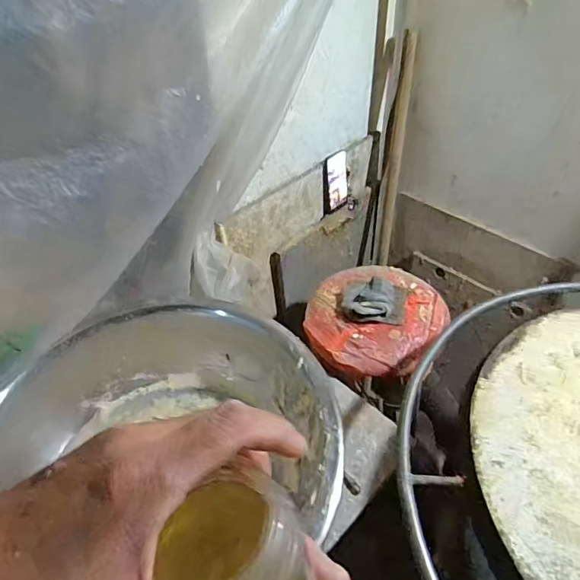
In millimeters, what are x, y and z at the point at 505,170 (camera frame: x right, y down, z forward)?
(541, -299, 1132)

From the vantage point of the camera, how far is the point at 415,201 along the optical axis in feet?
4.408

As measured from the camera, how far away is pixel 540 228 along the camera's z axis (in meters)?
1.126

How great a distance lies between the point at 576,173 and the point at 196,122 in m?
0.836

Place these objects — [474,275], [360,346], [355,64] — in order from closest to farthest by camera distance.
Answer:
[360,346]
[355,64]
[474,275]

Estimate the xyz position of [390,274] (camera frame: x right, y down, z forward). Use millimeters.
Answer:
(243, -38, 1087)

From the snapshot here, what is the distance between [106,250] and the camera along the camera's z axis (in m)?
0.792

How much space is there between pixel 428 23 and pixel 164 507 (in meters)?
1.213

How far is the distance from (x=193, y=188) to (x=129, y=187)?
0.123 meters

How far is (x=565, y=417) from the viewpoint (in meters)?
0.659

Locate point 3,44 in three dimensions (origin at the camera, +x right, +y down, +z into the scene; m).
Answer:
(-0.357, -0.306, 0.563)

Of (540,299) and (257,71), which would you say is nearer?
(257,71)

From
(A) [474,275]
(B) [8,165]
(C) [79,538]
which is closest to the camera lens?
(C) [79,538]

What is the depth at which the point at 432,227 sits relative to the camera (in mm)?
1340

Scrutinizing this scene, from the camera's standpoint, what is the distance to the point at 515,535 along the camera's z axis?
54.6 centimetres

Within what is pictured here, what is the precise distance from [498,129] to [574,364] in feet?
2.074

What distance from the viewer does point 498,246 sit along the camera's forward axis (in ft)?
4.041

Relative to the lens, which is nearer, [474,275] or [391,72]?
[391,72]

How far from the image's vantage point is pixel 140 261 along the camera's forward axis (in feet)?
2.883

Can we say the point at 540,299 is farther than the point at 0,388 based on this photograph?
Yes

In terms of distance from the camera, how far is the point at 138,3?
0.632m

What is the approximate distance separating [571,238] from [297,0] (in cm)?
81.2

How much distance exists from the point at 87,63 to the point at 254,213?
0.489 meters
